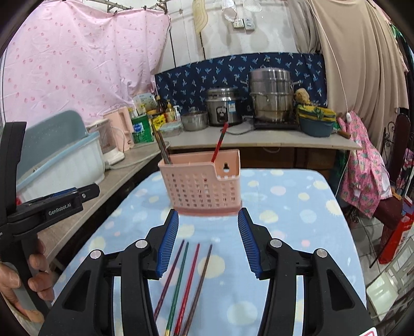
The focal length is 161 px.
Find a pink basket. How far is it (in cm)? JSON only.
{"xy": [203, 185], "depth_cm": 35.5}
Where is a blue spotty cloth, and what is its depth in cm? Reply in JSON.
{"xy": [297, 207], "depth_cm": 36.1}
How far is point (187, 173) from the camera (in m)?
0.349
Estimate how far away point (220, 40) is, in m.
1.001
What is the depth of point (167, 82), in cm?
121.7
